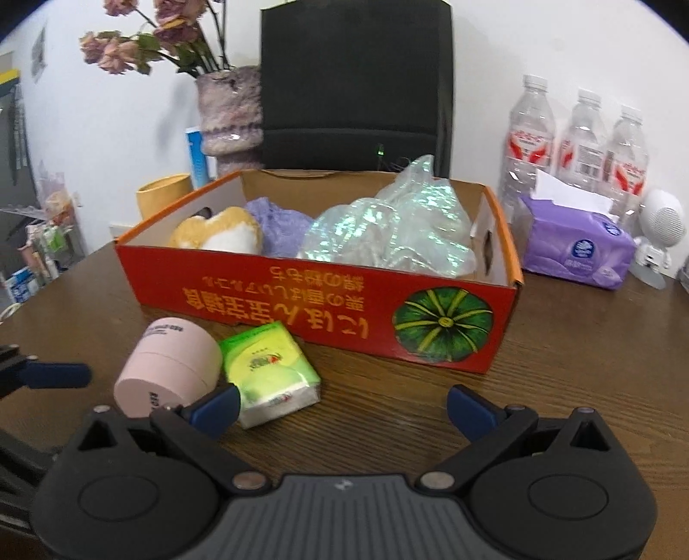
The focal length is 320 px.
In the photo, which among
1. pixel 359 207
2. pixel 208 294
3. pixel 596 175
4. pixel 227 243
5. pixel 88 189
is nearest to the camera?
pixel 359 207

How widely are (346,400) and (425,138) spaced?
296 millimetres

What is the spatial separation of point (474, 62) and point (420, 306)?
1.312ft

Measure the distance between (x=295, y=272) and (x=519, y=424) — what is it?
15.1cm

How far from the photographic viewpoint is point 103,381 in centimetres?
20.1

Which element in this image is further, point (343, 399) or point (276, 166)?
point (276, 166)

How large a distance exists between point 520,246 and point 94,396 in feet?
1.422

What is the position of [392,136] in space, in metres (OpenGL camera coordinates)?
(0.056, 0.205, -0.334)

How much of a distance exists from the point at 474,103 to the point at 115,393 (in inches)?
20.23

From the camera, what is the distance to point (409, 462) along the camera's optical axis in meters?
0.156

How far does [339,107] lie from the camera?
1.113 ft

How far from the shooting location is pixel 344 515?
0.154ft

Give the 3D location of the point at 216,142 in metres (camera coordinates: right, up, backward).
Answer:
(-0.208, 0.275, -0.439)

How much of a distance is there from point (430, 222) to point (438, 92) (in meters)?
0.198

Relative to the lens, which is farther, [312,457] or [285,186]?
[285,186]

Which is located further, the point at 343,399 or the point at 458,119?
the point at 458,119

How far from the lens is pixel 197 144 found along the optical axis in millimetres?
501

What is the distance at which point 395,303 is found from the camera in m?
0.185

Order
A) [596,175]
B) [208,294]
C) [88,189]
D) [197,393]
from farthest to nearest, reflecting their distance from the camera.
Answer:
[88,189], [596,175], [208,294], [197,393]

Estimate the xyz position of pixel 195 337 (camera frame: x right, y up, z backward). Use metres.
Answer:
(-0.086, -0.015, -0.171)

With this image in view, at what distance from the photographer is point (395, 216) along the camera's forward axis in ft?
0.685

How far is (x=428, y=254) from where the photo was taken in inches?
7.73

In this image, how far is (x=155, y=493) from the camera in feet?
0.148
